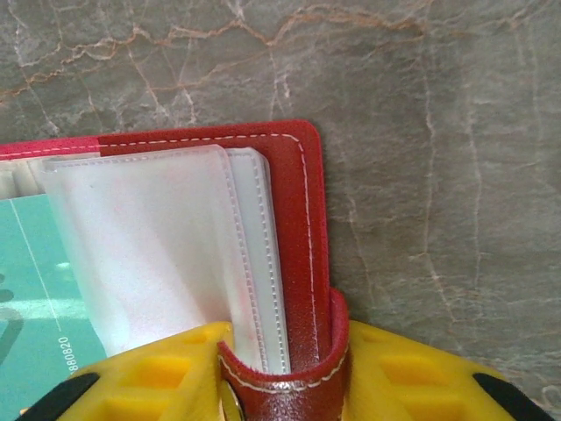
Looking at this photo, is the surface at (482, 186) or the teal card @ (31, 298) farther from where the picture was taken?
The teal card @ (31, 298).

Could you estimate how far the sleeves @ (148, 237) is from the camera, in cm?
8.5 centimeters.

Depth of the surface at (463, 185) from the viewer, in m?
0.073 meters.

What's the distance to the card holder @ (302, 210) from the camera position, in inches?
3.1 inches.

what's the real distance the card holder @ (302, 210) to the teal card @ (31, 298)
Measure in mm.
85 millimeters.

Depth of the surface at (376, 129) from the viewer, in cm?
7.4 centimeters.

